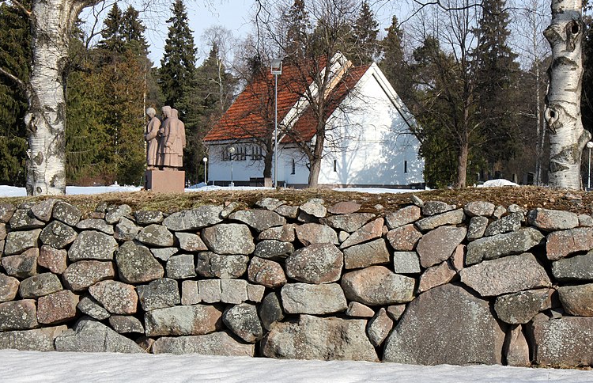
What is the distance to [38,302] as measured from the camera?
6749 mm

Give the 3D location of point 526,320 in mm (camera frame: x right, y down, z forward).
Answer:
(2080, 1166, 5856)

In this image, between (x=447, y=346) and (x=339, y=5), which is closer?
(x=447, y=346)

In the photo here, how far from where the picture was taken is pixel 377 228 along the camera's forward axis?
20.3 feet

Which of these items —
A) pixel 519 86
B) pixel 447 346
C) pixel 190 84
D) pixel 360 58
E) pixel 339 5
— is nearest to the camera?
pixel 447 346

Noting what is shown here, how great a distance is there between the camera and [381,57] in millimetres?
54814

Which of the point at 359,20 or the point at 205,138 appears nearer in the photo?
the point at 359,20

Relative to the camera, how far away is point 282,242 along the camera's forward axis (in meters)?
6.35

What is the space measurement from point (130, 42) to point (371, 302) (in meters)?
56.2

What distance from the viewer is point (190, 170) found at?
2208 inches

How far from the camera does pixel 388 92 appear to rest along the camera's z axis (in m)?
37.5

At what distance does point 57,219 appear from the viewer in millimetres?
6859

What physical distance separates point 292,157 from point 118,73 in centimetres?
1770

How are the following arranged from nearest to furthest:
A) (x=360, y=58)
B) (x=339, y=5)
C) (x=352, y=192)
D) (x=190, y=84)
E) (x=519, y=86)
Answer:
(x=352, y=192) < (x=339, y=5) < (x=360, y=58) < (x=519, y=86) < (x=190, y=84)

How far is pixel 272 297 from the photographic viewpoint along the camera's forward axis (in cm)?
630

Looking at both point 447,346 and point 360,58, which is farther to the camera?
point 360,58

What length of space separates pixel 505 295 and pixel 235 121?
32574 mm

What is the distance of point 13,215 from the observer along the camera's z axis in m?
7.00

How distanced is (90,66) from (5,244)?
323 inches

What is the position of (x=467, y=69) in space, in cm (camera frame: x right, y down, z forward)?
(803, -573, 3049)

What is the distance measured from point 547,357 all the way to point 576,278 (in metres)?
0.74

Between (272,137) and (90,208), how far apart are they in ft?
90.3

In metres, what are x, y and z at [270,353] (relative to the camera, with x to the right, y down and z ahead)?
(-0.26, 1.56, 6.28)
